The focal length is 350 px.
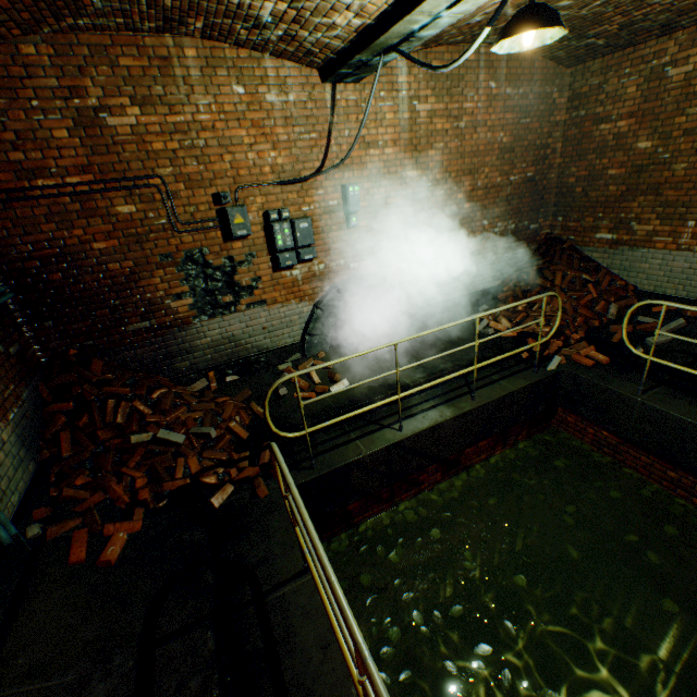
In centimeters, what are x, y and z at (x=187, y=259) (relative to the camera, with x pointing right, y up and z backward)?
(-221, 122, -480)

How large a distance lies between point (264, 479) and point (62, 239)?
3736 millimetres

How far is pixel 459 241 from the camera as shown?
6.68 m

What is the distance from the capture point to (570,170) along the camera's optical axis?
6.84 metres

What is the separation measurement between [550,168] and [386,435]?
6.46 m

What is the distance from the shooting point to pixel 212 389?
5.32 meters

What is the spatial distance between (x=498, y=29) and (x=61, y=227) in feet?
21.1

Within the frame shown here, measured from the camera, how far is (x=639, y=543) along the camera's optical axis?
209 inches

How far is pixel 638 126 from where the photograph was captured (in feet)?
18.7

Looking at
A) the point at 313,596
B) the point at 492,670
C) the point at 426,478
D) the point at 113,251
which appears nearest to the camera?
the point at 313,596

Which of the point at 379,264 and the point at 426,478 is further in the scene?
the point at 379,264

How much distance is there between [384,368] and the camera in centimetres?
586

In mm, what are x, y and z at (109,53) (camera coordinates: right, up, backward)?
(-2598, 3201, -3787)

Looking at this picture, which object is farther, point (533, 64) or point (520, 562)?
point (520, 562)

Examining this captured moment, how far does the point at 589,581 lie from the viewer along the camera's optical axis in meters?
6.38

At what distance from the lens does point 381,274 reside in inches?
237

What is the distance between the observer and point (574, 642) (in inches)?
243

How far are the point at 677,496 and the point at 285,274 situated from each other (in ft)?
20.5

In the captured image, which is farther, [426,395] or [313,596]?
[426,395]

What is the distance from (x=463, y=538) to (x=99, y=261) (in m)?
7.06

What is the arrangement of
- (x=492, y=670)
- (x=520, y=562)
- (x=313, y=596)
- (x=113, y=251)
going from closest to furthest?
(x=313, y=596) → (x=113, y=251) → (x=492, y=670) → (x=520, y=562)

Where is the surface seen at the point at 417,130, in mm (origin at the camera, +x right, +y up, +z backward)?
(1105, 3490, -5570)

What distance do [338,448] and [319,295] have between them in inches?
101
